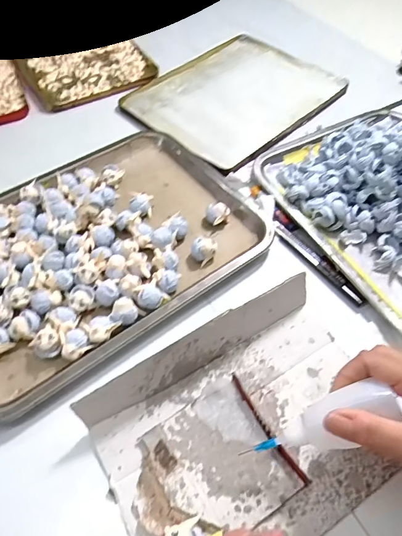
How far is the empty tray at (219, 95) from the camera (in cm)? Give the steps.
Edges: (119, 108), (348, 82)
True size ≈ 36.1 cm
Size in the image = √((348 - 119)² + (108 - 82)²) = 230 px
Focal length ≈ 380 px
Depth = focal length · true size / size in the image = 380 · 36.1 / 230 = 59.6 cm
